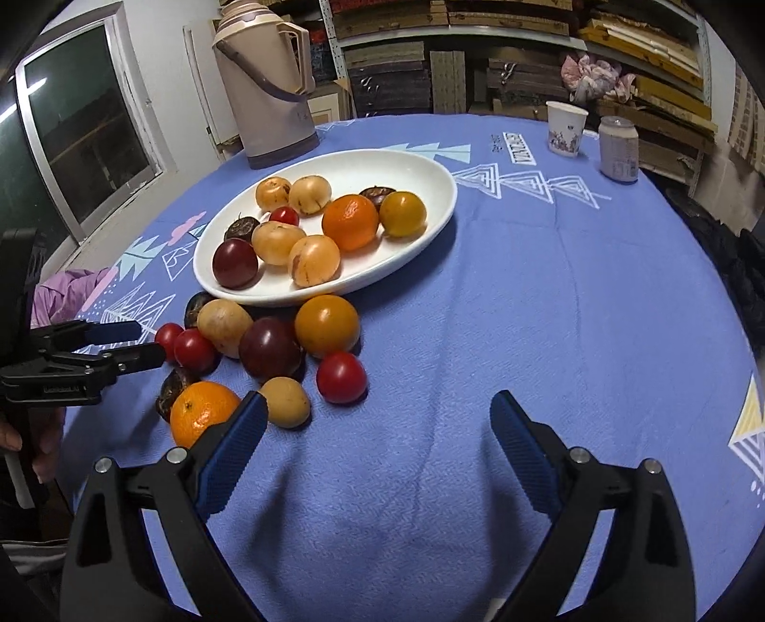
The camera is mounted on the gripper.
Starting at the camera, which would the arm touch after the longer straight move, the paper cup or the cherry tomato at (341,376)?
the paper cup

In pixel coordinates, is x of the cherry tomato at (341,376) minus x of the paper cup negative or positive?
negative

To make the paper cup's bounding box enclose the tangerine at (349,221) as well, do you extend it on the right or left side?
left

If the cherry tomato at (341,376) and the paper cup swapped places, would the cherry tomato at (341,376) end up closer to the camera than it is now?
no

